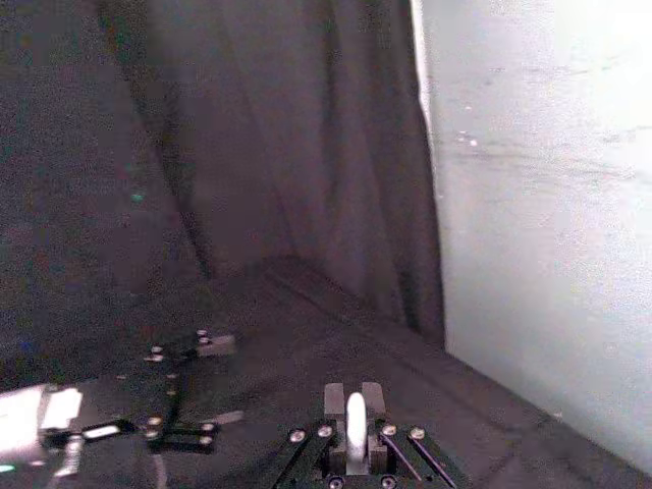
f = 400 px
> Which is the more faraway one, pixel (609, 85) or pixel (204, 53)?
Pixel (204, 53).
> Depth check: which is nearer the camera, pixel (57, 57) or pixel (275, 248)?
Pixel (57, 57).
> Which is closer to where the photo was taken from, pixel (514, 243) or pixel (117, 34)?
Pixel (117, 34).
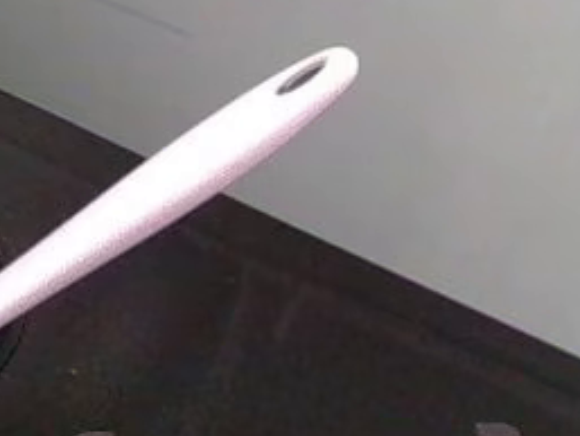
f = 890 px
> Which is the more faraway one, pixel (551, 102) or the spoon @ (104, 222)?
Pixel (551, 102).
